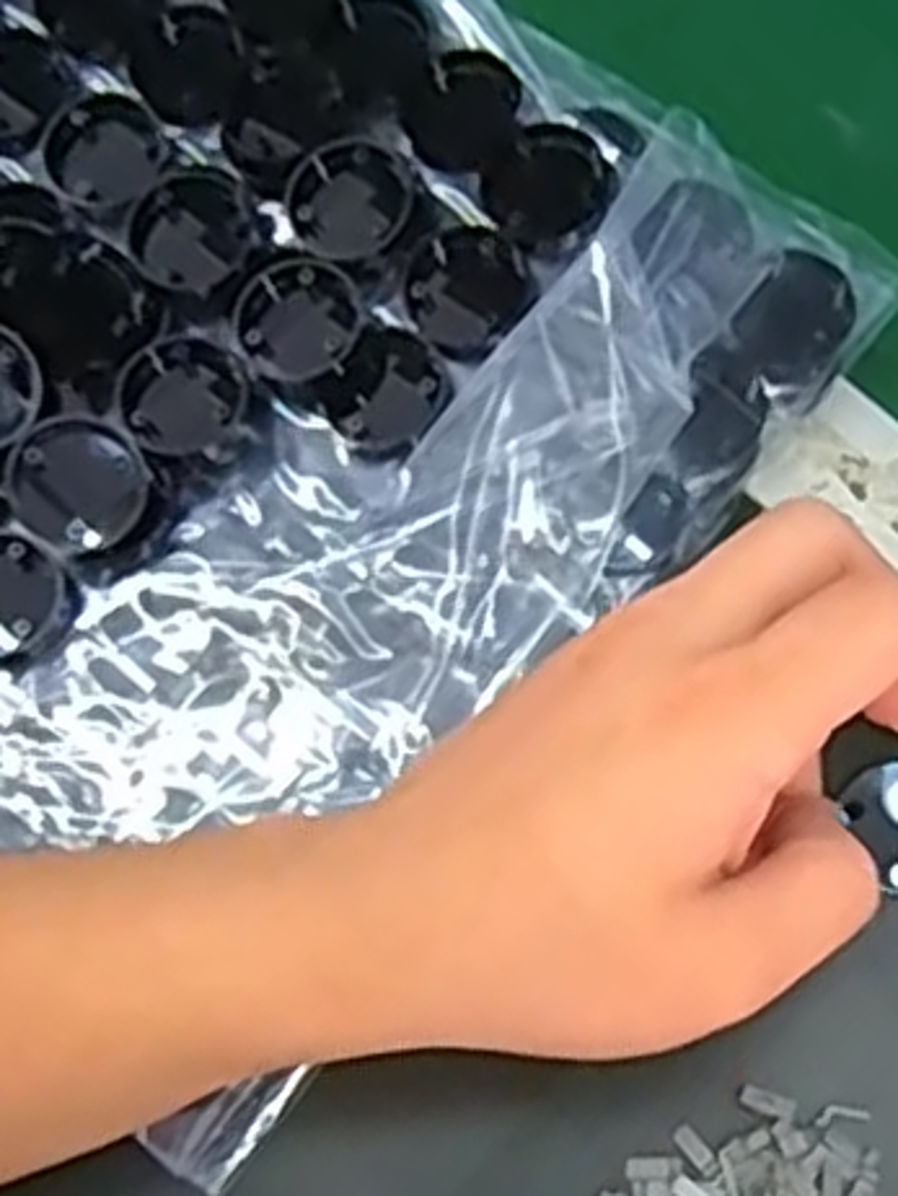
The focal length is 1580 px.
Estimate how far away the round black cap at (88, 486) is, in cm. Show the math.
Opposite edges: (4, 486), (153, 486)
True span ≈ 3.5 cm
Span in pixels = 153 - 4 = 149 px
Depth = focal length * true span / span in pixels = 1580 * 3.5 / 149 = 37.1 cm
